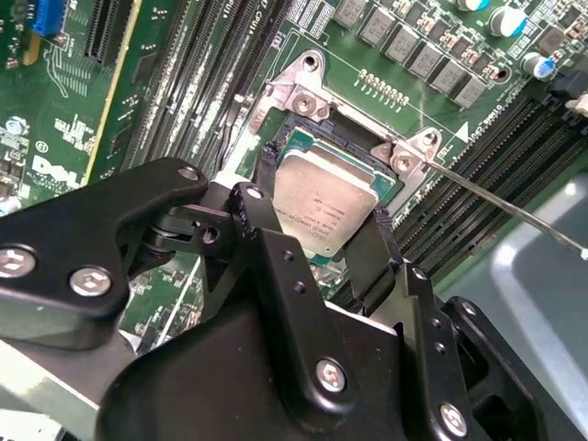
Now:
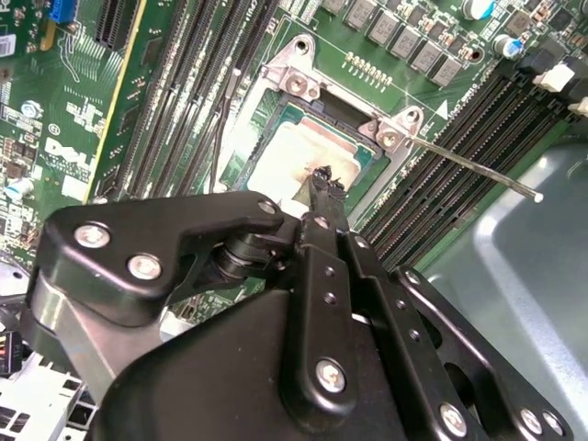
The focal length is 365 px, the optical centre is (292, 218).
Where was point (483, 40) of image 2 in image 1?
[511, 59]
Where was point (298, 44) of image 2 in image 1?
[306, 60]
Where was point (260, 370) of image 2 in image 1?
on the gripper
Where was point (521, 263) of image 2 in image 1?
[546, 300]
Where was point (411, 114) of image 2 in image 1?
[428, 136]
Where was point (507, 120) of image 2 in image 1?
[533, 144]
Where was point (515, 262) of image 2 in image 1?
[539, 298]
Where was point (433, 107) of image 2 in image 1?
[452, 130]
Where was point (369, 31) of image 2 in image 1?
[386, 48]
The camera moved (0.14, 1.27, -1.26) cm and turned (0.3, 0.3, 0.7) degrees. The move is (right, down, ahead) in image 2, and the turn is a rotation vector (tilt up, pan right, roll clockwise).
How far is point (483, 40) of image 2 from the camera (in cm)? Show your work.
In image 1: (511, 59)
Lens distortion: small
Corrected for the turn = (511, 59) rotated by (-0.3, -0.3, -0.7) degrees = (506, 59)
Parallax in x = 506 - 483 = 23 px
Pixels from centre = 506 - 292 = 214 px
Depth = (focal length × move right - pixels from centre × move ahead) / parallax = (365 × 0.14 - 214 × (-1.26)) / 23 = (51.1 - (-269.64)) / 23 = 320.74 / 23 = 13.9 cm
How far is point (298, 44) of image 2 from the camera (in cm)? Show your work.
In image 1: (306, 60)
Lens distortion: small
Corrected for the turn = (306, 60) rotated by (-0.3, -0.3, -0.7) degrees = (302, 62)
Parallax in y = 62 - 44 = 18 px
Pixels from centre = 62 - 218 = -156 px
Depth = (focal length × move down - pixels from centre × move ahead) / parallax = (365 × 1.27 - (-156) × (-1.26)) / 18 = (463.55 - 196.56) / 18 = 266.99 / 18 = 14.8 cm
